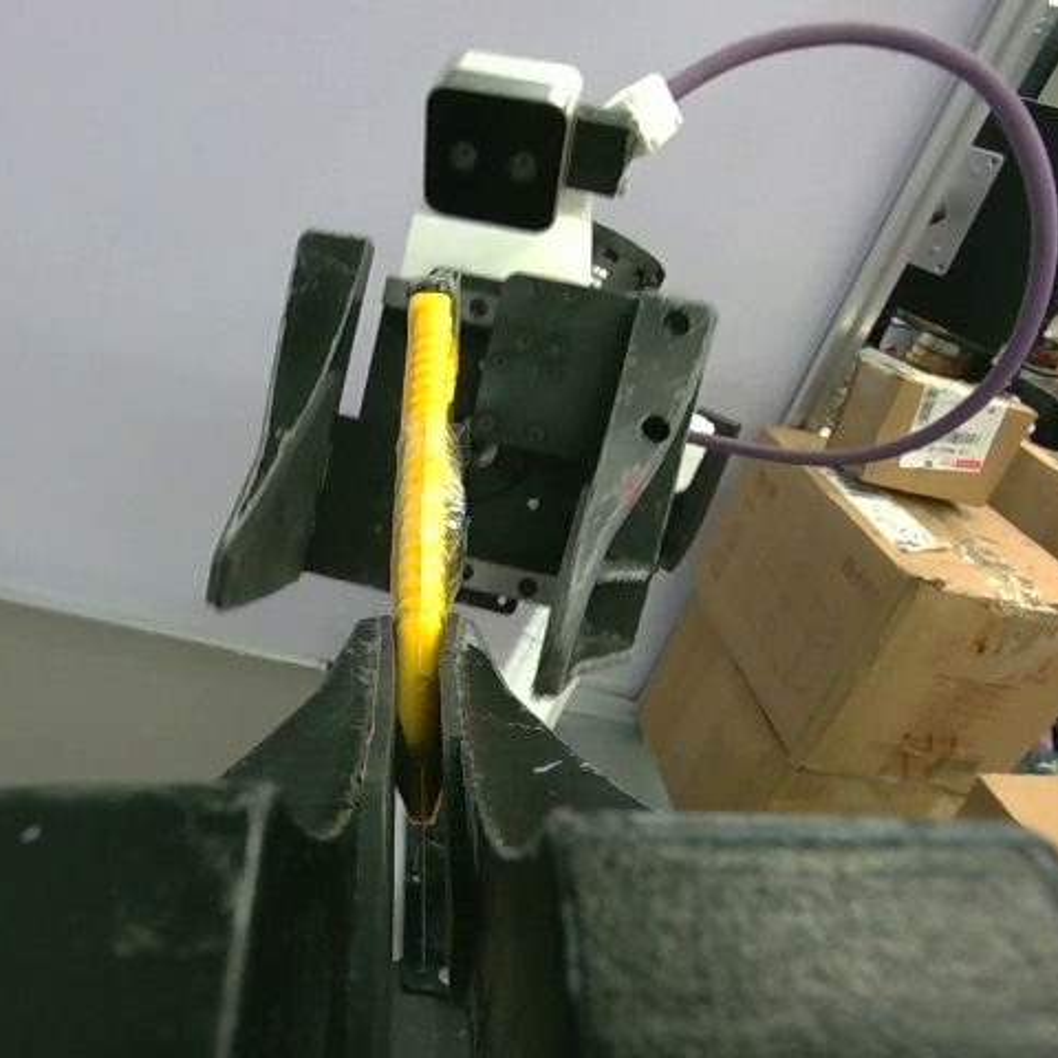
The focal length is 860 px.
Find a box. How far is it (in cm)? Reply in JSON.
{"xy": [911, 640], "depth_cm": 61.0}
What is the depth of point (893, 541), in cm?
63.4
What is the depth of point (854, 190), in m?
0.725
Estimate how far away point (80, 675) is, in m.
0.831
